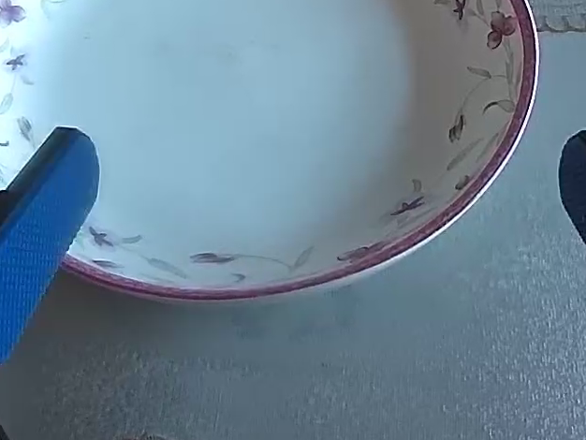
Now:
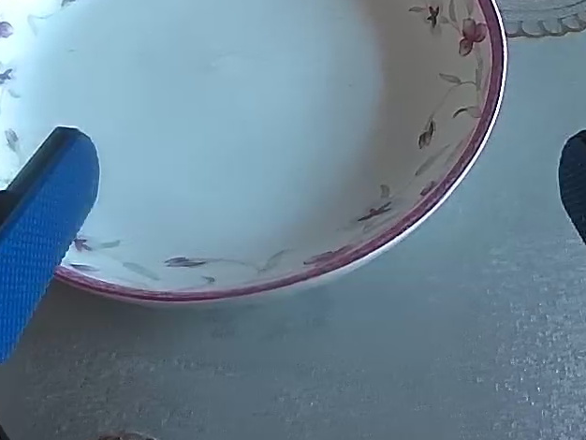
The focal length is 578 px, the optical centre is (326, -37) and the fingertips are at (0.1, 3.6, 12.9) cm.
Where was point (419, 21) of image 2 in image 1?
[446, 13]
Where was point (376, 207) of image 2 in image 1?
[409, 201]
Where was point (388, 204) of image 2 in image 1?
[421, 198]
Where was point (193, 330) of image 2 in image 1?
[218, 329]
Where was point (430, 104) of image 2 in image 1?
[458, 97]
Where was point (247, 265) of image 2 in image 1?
[277, 262]
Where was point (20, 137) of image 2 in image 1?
[33, 126]
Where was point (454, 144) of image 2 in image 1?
[487, 138]
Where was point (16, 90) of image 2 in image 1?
[29, 77]
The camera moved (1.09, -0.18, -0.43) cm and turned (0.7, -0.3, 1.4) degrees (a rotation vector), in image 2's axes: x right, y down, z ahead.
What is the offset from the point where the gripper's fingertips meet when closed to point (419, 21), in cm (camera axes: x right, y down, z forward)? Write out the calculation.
In image 1: (446, 13)
Lens distortion: small
Corrected for the turn = (446, 13) rotated by (-0.7, 0.3, -1.4) degrees = (451, 17)
Shift in x = 451 - 419 = 32 px
Pixels from centre = 451 - 326 = 125 px
Depth = (focal length * move right - pixels from centre * move ahead) / shift = (578 * 1.09 - 125 * (-0.43)) / 32 = (630.02 - (-53.75)) / 32 = 683.77 / 32 = 21.4 cm
Right of the camera = (x - centre x) * depth / focal length = (419 - 326) * 21.4 / 578 = 3.4 cm
Down from the camera = (y - centre y) * depth / focal length = (21 - (-37)) * 21.4 / 578 = 2.1 cm
Offset = (right, down, depth) - fingertips = (3.4, 2.1, 21.4) - (0.1, 3.6, 12.9) = (3.3, -1.5, 8.5) cm
Between the fingers? no
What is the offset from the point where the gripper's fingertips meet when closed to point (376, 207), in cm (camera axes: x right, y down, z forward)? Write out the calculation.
In image 1: (409, 201)
Lens distortion: large, but it mostly cancels out here
Corrected for the turn = (409, 201) rotated by (-0.7, 0.3, -1.4) degrees = (418, 207)
Shift in x = 418 - 376 = 42 px
Pixels from centre = 418 - 326 = 92 px
Depth = (focal length * move right - pixels from centre * move ahead) / shift = (578 * 1.09 - 92 * (-0.43)) / 42 = (630.02 - (-39.56)) / 42 = 669.58 / 42 = 15.9 cm
Right of the camera ~ 1.5 cm
Down from the camera ~ 7.2 cm
Offset = (right, down, depth) - fingertips = (1.5, 7.2, 15.9) - (0.1, 3.6, 12.9) = (1.4, 3.6, 3.0) cm
Between the fingers? no
